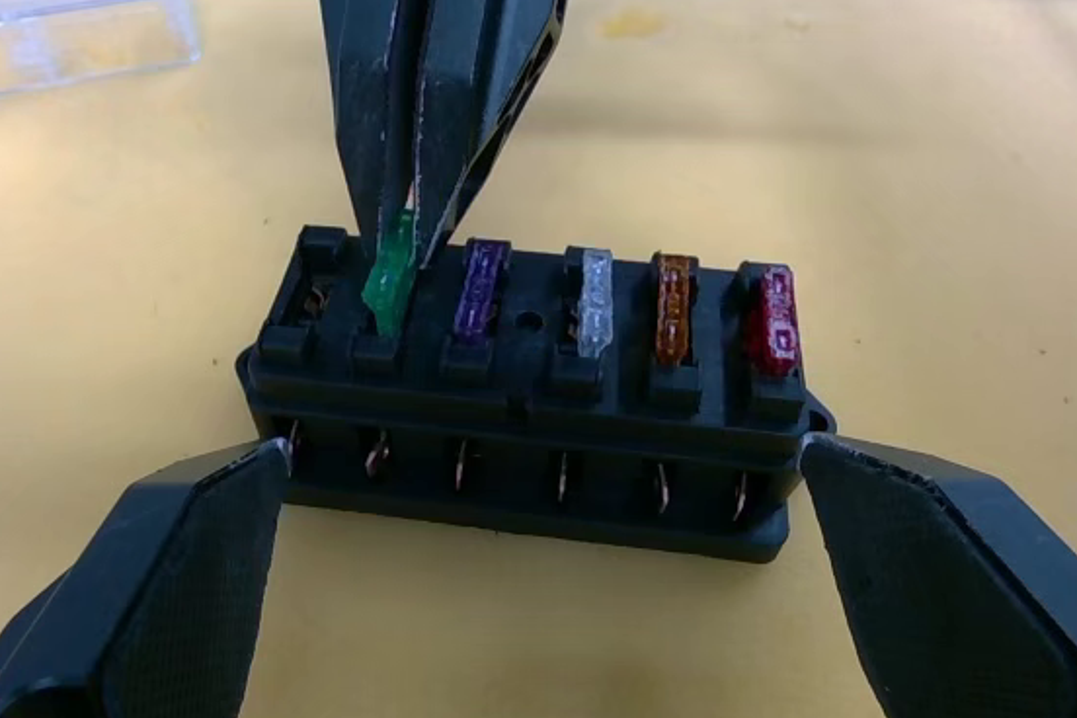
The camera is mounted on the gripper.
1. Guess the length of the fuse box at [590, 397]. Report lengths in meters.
0.107
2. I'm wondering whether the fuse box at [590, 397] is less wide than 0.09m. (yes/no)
Yes
